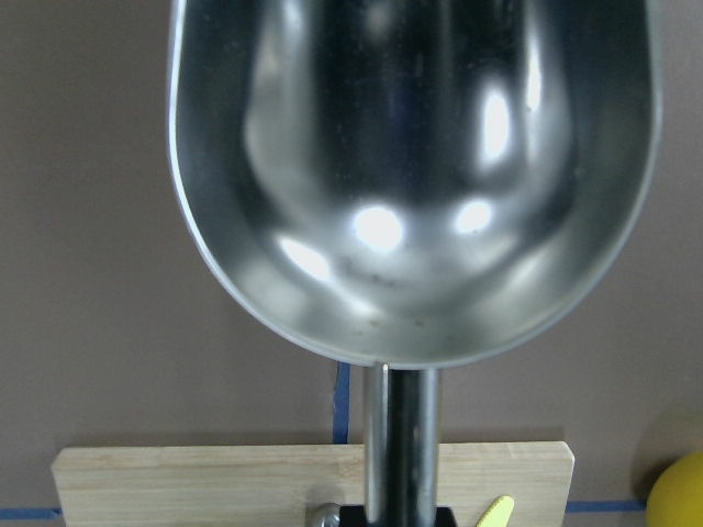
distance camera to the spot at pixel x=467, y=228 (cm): 13
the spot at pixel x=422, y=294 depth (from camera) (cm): 12
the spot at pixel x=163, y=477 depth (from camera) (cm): 32
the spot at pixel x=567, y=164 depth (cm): 12
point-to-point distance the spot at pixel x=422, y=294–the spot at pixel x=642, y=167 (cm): 6
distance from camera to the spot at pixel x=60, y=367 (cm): 31
